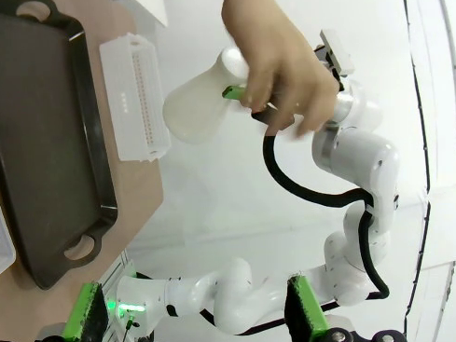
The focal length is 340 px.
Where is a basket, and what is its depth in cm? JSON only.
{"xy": [130, 61], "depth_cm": 67.9}
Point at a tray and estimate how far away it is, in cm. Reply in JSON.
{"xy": [40, 105], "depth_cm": 46.7}
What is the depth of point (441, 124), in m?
1.37
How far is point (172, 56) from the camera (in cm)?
159.3
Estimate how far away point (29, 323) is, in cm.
38.4
